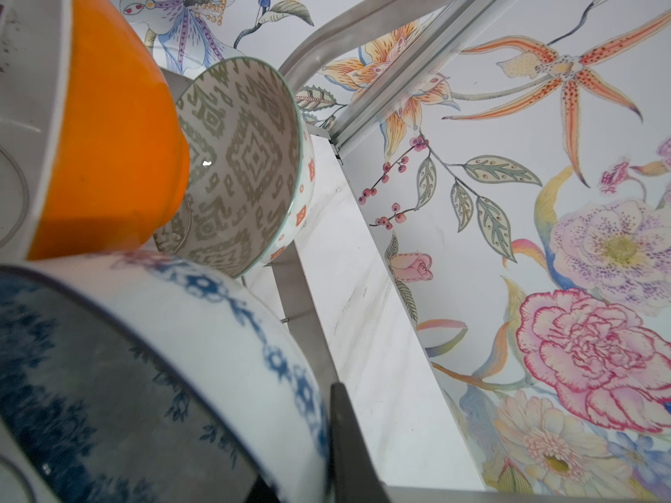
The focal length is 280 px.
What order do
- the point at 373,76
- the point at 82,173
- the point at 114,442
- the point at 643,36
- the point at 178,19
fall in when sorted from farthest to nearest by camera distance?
the point at 373,76
the point at 643,36
the point at 178,19
the point at 114,442
the point at 82,173

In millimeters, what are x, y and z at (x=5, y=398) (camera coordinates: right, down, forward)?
(-110, 46, 86)

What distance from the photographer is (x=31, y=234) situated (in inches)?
2.64

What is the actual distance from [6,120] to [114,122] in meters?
0.100

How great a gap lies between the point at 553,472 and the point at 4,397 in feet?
1.763

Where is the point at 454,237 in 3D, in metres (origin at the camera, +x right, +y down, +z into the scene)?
(0.175, -0.021, 0.433)

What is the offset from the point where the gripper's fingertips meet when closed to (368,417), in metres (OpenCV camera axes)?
(0.037, 0.099, 0.179)

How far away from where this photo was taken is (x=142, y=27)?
0.801ft

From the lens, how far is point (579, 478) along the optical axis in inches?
14.79

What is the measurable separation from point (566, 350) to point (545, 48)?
34.1 centimetres

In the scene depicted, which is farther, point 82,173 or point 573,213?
point 573,213

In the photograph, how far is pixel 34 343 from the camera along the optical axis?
0.084 m

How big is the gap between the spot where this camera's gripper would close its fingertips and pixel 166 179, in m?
0.094

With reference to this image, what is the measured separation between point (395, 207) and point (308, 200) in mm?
362

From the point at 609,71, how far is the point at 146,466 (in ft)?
1.635

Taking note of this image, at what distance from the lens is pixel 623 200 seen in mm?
326

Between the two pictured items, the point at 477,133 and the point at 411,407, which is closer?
the point at 411,407

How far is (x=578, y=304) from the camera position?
35.8 centimetres

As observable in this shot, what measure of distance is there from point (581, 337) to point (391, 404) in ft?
0.804

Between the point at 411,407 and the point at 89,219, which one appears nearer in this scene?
the point at 89,219

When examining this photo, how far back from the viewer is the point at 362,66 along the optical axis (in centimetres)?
41.4

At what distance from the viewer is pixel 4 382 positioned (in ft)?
0.279

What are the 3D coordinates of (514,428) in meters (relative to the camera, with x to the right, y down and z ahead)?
(0.242, 0.224, 0.411)

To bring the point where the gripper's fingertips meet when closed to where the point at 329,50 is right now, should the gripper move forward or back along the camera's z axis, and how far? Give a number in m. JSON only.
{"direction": "forward", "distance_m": 0.082}

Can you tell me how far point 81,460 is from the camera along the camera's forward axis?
9.8 cm

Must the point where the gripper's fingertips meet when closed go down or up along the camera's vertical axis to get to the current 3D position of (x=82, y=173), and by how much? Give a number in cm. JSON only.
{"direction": "up", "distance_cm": 6.7}

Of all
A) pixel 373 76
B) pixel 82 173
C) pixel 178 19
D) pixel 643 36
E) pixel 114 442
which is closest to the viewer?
pixel 82 173
